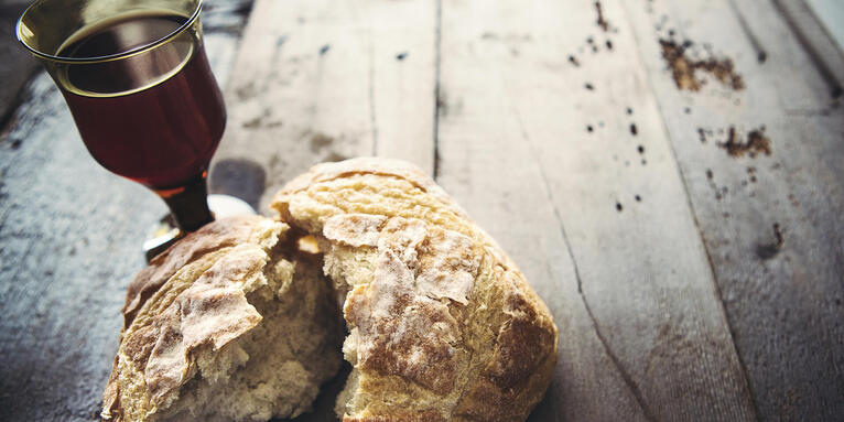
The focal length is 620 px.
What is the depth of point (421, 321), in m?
0.25
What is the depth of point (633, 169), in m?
0.39
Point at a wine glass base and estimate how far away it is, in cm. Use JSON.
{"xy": [175, 234], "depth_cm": 34.6}
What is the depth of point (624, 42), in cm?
45.5
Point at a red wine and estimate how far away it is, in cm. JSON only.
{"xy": [144, 98], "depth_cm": 25.6}
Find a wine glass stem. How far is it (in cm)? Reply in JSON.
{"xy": [190, 205], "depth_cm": 31.8}
